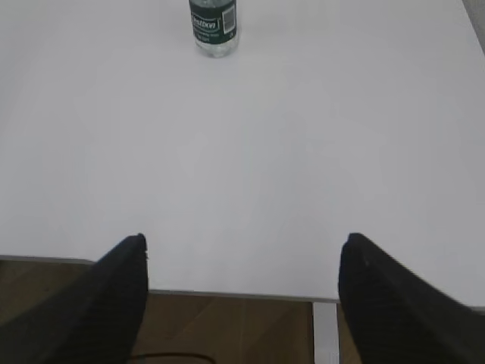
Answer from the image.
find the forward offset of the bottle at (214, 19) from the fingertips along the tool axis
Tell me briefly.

37.5 centimetres from the fingertips.

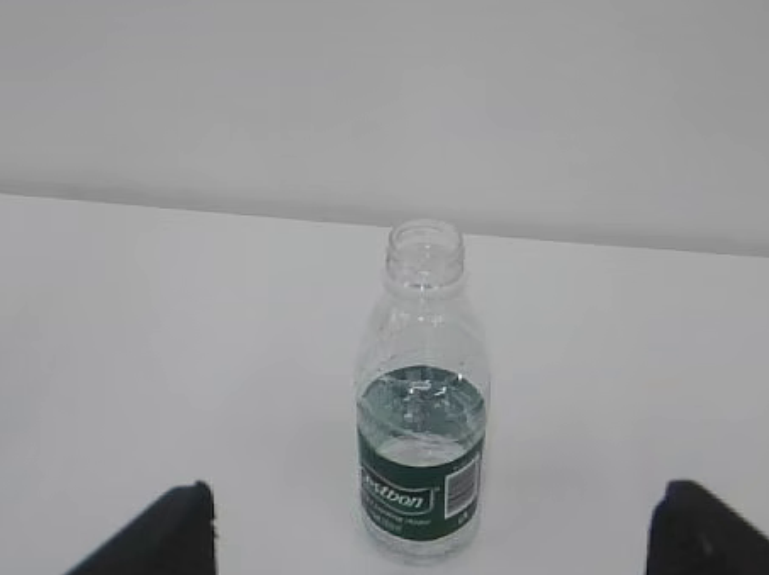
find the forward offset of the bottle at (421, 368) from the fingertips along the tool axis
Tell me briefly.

19.2 centimetres from the fingertips.

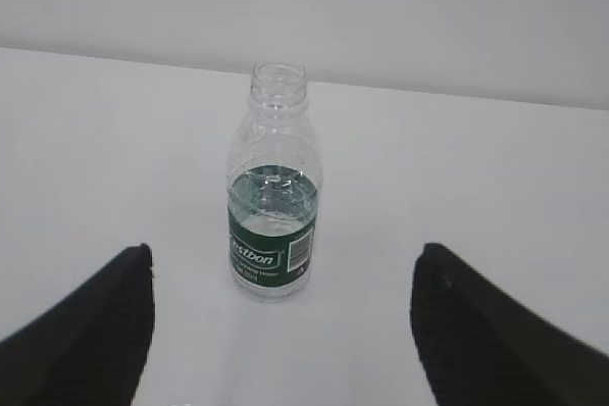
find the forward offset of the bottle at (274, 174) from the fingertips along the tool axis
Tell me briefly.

14.8 centimetres from the fingertips.

